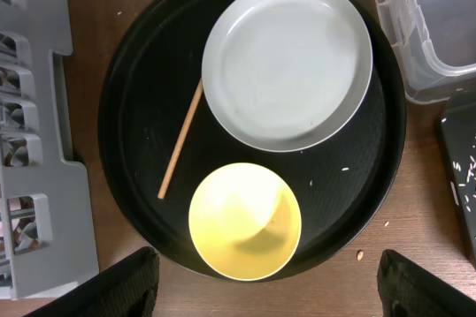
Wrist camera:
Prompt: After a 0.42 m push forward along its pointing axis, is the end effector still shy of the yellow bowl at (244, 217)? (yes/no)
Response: no

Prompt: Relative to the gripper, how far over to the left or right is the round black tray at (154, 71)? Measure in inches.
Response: For the round black tray at (154, 71): 5.7 in left.

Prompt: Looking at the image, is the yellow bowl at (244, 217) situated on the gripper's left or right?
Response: For the yellow bowl at (244, 217), it's left.

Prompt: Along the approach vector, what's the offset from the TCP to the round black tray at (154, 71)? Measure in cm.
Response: About 30.7 cm, forward only.

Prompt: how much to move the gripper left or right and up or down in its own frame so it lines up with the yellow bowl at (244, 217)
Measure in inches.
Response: The alignment correction needed for the yellow bowl at (244, 217) in gripper coordinates is 1.0 in left and 5.0 in down.

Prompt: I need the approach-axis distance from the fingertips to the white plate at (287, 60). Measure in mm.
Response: Estimated 269 mm.

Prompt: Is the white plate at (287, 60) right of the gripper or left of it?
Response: Right, judging by the image.

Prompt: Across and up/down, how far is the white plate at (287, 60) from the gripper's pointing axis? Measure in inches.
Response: Aligning the claw with the white plate at (287, 60) in the tool frame takes 0.9 in right and 1.5 in up.

